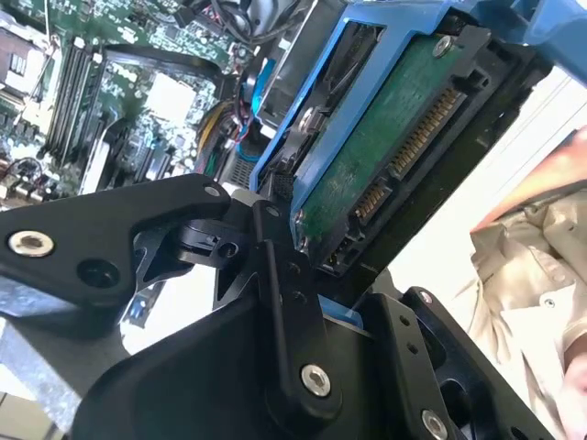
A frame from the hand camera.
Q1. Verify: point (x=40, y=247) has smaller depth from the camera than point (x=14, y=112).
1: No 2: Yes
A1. 2

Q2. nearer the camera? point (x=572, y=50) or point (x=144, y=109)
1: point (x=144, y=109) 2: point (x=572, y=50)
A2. 2

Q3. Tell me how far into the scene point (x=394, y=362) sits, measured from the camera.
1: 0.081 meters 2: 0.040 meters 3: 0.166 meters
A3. 1

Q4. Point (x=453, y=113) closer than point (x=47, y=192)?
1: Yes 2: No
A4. 1

